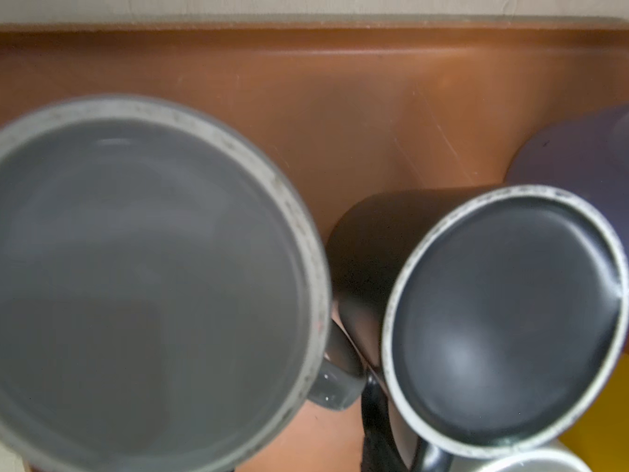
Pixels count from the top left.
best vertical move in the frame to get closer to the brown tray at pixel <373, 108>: up
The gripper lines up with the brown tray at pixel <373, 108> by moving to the right.
